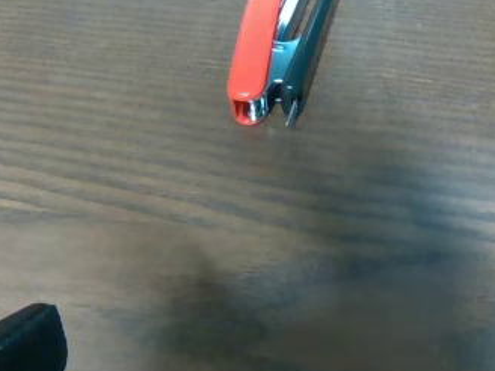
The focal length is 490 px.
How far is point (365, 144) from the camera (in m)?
0.203
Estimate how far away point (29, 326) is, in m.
0.086
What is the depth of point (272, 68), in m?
0.201
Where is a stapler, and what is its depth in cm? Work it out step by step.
Location: (275, 53)
Edges: (243, 18), (322, 44)
Apparent span = sqrt((322 - 243)^2 + (44 - 18)^2) = 83 px
Physical span: about 3.7 cm
Depth = focal length * physical span / apparent span = 490 * 3.7 / 83 = 21.8 cm
